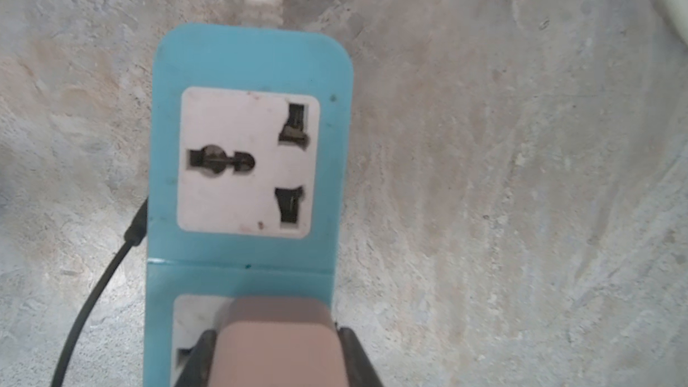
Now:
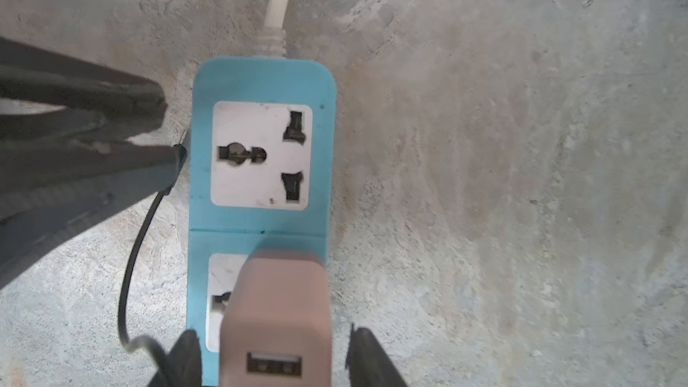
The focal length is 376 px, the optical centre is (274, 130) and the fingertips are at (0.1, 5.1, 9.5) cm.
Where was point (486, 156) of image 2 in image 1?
[445, 174]
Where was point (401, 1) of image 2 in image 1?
[371, 11]
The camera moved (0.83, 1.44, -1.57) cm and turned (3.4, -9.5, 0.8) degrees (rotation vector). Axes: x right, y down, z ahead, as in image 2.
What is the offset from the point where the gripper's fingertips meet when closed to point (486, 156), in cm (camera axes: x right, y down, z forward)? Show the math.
In image 1: (445, 174)
Lens distortion: small
With the camera's turn undone = (445, 174) rotated by (-3.4, 9.5, -0.8) degrees = (530, 199)
Disparity in x = 530 - 486 = 44 px
Pixels from centre = 530 - 274 = 256 px
Depth = (focal length × move right - pixels from centre × move ahead) / disparity = (376 × 0.83 - 256 × (-1.57)) / 44 = (312.08 - (-401.92)) / 44 = 714 / 44 = 16.2 cm
Right of the camera = (x - centre x) × depth / focal length = (486 - 274) × 16.2 / 376 = 9.1 cm
Down from the camera = (y - centre y) × depth / focal length = (156 - 130) × 16.2 / 376 = 1.1 cm
Offset = (right, down, depth) - fingertips = (9.1, 1.1, 16.2) - (0.1, 5.1, 9.5) = (9.0, -4.0, 6.7) cm
Between the fingers? no
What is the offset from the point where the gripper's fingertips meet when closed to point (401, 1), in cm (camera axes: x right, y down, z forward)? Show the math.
In image 1: (371, 11)
Lens distortion: small
With the camera's turn undone = (371, 11) rotated by (-3.4, 9.5, -0.8) degrees = (437, 27)
Disparity in x = 437 - 401 = 36 px
Pixels from centre = 437 - 274 = 163 px
Depth = (focal length × move right - pixels from centre × move ahead) / disparity = (376 × 0.83 - 163 × (-1.57)) / 36 = (312.08 - (-255.91)) / 36 = 567.99 / 36 = 15.8 cm
Right of the camera ≈ 5.4 cm
Down from the camera ≈ -5.1 cm
Offset = (right, down, depth) - fingertips = (5.4, -5.1, 15.8) - (0.1, 5.1, 9.5) = (5.3, -10.2, 6.3) cm
Between the fingers? no
